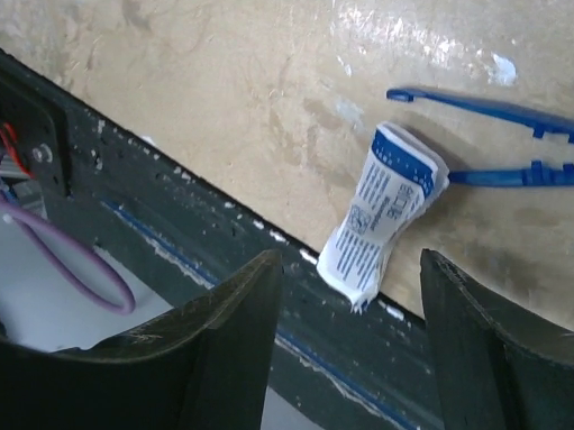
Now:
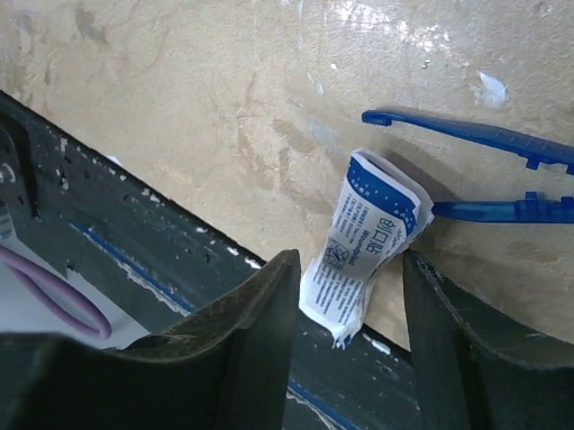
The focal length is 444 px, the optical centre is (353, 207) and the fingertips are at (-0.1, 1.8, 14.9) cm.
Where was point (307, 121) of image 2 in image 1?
[335, 100]
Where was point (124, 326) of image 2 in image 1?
[148, 301]
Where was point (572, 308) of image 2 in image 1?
[572, 269]
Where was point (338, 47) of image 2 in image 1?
[367, 32]
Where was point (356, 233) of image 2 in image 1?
[378, 199]
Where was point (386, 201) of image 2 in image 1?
[407, 168]
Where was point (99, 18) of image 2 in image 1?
[144, 7]
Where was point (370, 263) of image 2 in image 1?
[389, 228]
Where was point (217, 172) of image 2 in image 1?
[247, 149]
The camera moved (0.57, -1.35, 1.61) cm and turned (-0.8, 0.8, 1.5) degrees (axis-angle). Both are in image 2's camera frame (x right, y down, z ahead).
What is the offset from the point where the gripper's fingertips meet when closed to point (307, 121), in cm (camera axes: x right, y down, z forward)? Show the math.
Match in image 1: (335, 100)
Lens distortion: small
Without the rotation = (335, 100) rotated by (0.8, -0.8, -1.5) degrees = (326, 94)
Disparity in y = 94 − 121 = -27 px
Pixels from centre = 94 − 207 = -113 px
Depth = (focal length × move down − pixels from centre × move ahead) ÷ disparity = (444 × (-1.35) − (-113) × 1.61) ÷ (-27) = (-599.4 − (-181.93)) ÷ (-27) = -417.47 ÷ (-27) = 15.5 cm
Right of the camera = (x − centre x) × depth ÷ focal length = (307 − 353) × 15.5 ÷ 444 = -1.6 cm
Down from the camera = (y − centre y) × depth ÷ focal length = (121 − 207) × 15.5 ÷ 444 = -3.0 cm
Offset = (right, down, depth) − fingertips = (-1.6, -3.0, 15.5) − (-0.1, 1.8, 14.9) = (-1.5, -4.8, 0.6) cm
Is that point where the fingertips would close? no
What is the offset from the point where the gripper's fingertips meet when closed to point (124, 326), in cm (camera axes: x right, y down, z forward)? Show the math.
Match in image 1: (148, 301)
Lens distortion: small
Without the rotation = (148, 301) rotated by (0.8, -0.8, -1.5) degrees = (144, 301)
Disparity in y = 301 − 326 = -25 px
Pixels from centre = 301 − 207 = 94 px
Depth = (focal length × move down − pixels from centre × move ahead) ÷ disparity = (444 × (-1.35) − 94 × 1.61) ÷ (-25) = (-599.4 − 151.34) ÷ (-25) = -750.74 ÷ (-25) = 30.0 cm
Right of the camera ≈ -15.7 cm
Down from the camera ≈ 8.1 cm
Offset = (right, down, depth) − fingertips = (-15.7, 8.1, 30.0) − (-0.1, 1.8, 14.9) = (-15.6, 6.3, 15.1) cm
Is that point where the fingertips would close? no
